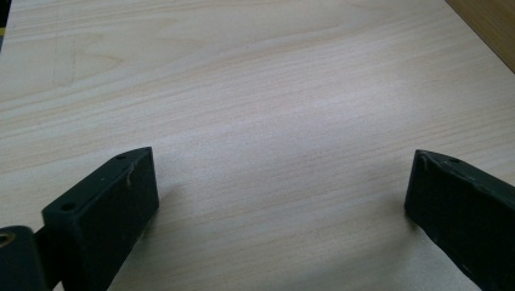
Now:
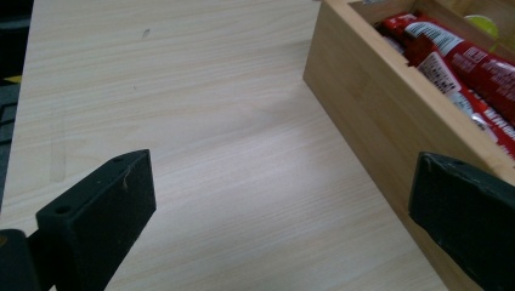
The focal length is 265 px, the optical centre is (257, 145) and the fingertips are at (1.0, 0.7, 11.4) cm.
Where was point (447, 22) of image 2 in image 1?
out of view
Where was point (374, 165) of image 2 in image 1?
out of view
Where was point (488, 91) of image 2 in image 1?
out of view
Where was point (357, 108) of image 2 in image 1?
out of view
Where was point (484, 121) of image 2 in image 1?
out of view
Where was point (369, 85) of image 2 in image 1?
out of view
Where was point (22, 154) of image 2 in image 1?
[17, 49]
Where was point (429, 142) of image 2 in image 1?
out of view
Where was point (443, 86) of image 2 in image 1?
out of view
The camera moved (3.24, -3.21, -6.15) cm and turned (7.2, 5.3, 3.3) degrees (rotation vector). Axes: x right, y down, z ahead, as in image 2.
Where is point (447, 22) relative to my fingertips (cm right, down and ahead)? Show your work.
In image 1: out of view, so can't triangulate
Estimated depth: about 18.4 cm
Right of the camera: about 13.4 cm
Down from the camera: about -8.7 cm
From the fingertips = (right, down, depth) - fingertips = (13.4, -8.7, 18.4) - (1.0, 0.7, 11.4) = (12.4, -9.4, 7.0) cm
If I closed now, would that point be between the fingertips? no
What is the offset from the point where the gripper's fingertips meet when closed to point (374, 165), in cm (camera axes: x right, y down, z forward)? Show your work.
In image 1: out of view, so can't triangulate
Estimated depth: about 18.1 cm
Right of the camera = (x - centre x) * depth / focal length = (374 - 257) * 18.1 / 265 = 8.0 cm
Down from the camera = (y - centre y) * depth / focal length = (165 - 145) * 18.1 / 265 = 1.4 cm
From the fingertips = (right, down, depth) - fingertips = (8.0, 1.4, 18.1) - (1.0, 0.7, 11.4) = (7.0, 0.7, 6.7) cm
If I closed now, would that point be between the fingertips? no
